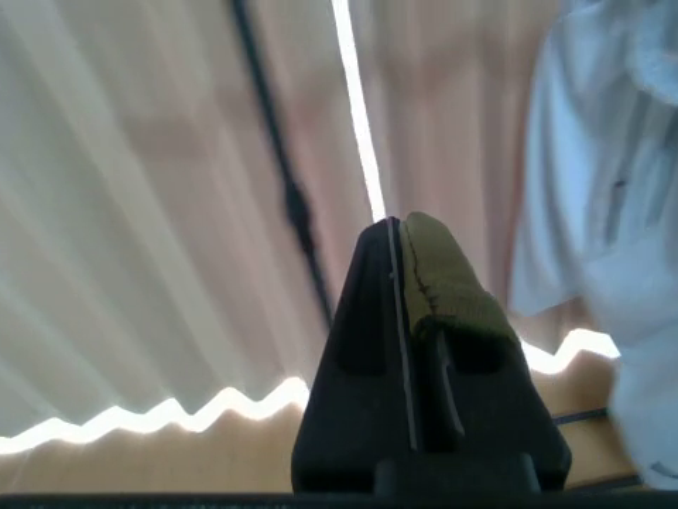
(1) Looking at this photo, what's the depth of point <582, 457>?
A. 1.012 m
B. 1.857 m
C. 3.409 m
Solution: A.
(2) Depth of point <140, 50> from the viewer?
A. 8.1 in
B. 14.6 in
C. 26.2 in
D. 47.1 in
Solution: C.
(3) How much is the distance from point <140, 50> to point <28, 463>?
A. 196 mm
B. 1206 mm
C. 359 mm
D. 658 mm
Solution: B.
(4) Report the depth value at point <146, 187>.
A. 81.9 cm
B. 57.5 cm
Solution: A.
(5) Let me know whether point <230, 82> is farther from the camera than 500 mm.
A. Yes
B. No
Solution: A.
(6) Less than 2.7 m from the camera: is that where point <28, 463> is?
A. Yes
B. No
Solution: A.
